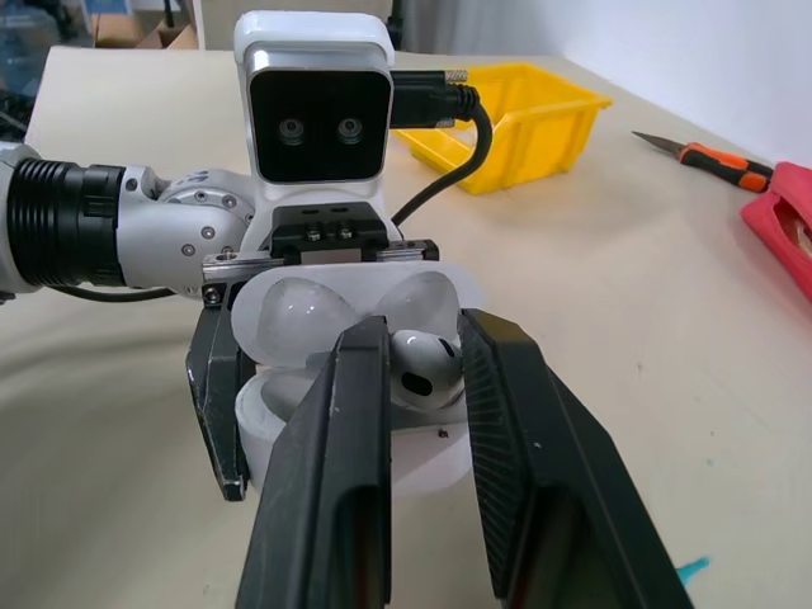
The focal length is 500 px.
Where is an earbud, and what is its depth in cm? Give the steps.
Position in the image: (426, 364)
Opposite edges: (426, 333), (426, 410)
Size in the image = 410 - 333 = 77 px
Real size ≈ 1.6 cm
Depth = focal length × real size / size in the image = 500 × 1.6 / 77 = 10.4 cm
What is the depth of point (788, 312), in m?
0.361
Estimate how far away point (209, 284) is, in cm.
15.2
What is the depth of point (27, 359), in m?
0.265
